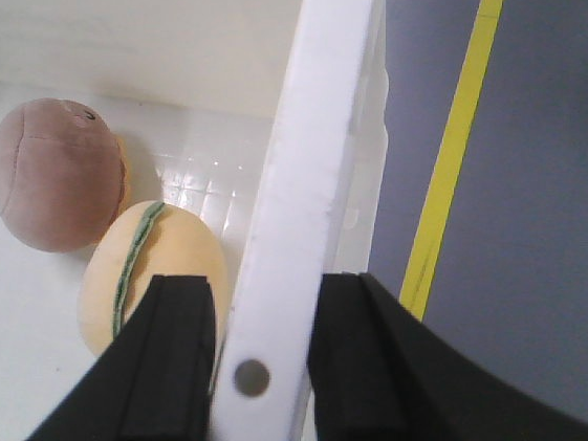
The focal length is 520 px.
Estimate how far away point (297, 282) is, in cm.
9.6
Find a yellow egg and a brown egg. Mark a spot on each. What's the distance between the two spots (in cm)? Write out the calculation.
Yellow egg: pixel (180, 246), depth ≈ 27.1 cm
Brown egg: pixel (55, 163), depth ≈ 29.3 cm
Difference across the image ≈ 8.6 cm
Depth difference = 29.3 - 27.1 = 2.2 cm
Straight-line distance = sqrt(difference across the image^2 + depth difference^2) = sqrt(8.6^2 + 2.2^2) = 8.9 cm
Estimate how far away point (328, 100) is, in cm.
10.9
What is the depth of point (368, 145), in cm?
19.0
